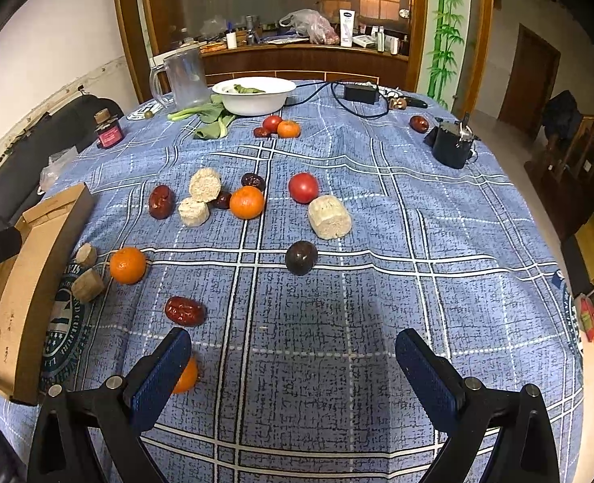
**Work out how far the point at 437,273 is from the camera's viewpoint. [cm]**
19.5 cm.

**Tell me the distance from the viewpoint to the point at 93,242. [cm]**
Close to 23.0 cm.

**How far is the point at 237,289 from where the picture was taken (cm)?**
I'd estimate 19.3 cm.

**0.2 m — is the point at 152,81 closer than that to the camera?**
No

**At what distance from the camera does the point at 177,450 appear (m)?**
Around 0.107 m.

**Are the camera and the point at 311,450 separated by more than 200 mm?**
No

